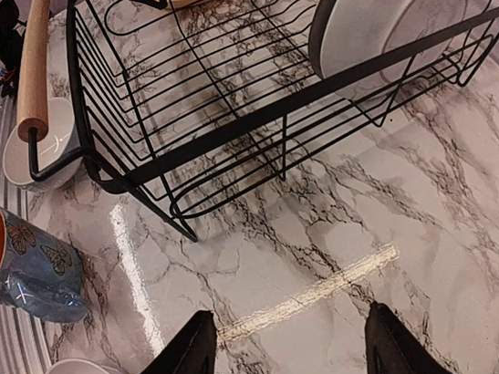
Question: Relative to my fingertips, how far to the side is the grey butterfly mug?
Answer: 21.4 centimeters left.

Question: How much space is there between your fingertips and the rack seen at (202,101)?
Answer: Roughly 32.6 centimeters.

Question: Distance the end effector must still advance to draw even with the white bowl seen at (60,140)?
Answer: Roughly 24.2 centimeters.

